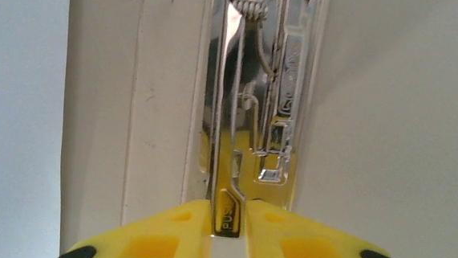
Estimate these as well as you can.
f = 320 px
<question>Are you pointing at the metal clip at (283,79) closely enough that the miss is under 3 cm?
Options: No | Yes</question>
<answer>No</answer>
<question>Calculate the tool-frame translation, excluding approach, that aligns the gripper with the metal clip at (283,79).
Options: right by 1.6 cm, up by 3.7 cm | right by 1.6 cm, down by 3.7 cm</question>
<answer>right by 1.6 cm, up by 3.7 cm</answer>
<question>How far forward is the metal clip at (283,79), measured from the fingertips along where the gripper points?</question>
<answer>1.8 cm</answer>
